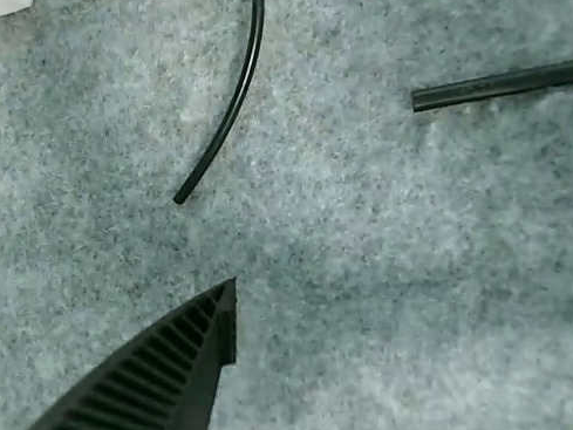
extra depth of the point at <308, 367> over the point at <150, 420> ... 55 millimetres
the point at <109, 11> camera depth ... 163 millimetres
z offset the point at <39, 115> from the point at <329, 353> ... 28 millimetres
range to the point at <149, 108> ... 158 millimetres
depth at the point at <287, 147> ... 146 millimetres
